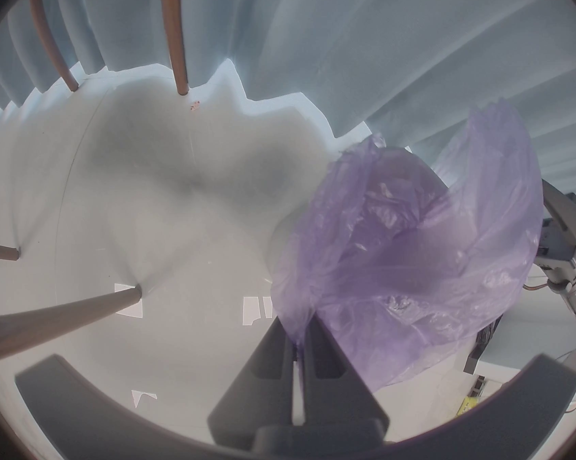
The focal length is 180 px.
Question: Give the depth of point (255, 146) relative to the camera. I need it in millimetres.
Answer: About 344 mm from the camera.

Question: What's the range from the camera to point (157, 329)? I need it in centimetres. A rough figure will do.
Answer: Approximately 25 cm.

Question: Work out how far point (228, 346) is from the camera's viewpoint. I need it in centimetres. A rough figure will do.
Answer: 29 cm.

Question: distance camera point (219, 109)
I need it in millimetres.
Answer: The depth is 320 mm.

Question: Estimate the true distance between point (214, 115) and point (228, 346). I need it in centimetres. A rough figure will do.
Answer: It's about 47 cm.

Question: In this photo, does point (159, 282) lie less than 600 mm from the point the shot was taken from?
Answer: Yes

